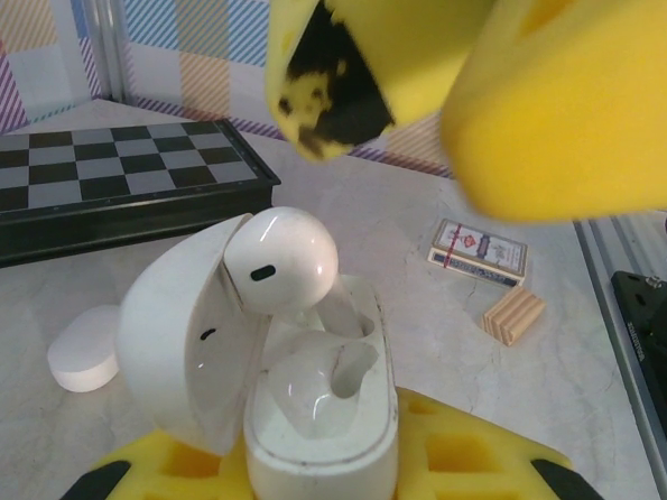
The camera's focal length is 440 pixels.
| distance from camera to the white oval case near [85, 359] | 26.2 cm |
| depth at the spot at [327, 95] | 7.3 cm |
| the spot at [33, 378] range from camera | 27.6 cm |
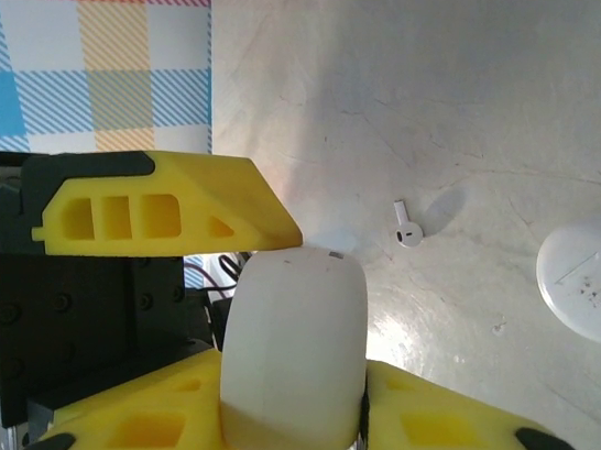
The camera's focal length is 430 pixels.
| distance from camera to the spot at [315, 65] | 34.9 cm |
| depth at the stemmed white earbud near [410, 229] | 26.8 cm |
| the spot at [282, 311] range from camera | 7.6 cm |
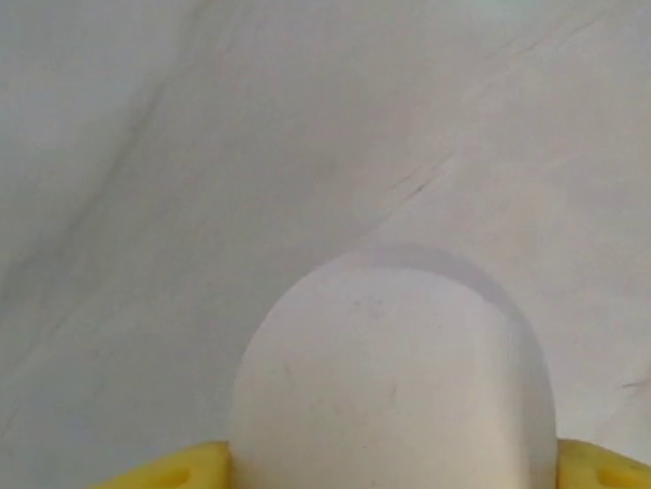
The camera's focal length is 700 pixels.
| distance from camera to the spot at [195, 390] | 17.9 cm |
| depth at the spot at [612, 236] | 18.9 cm |
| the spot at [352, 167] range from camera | 19.0 cm |
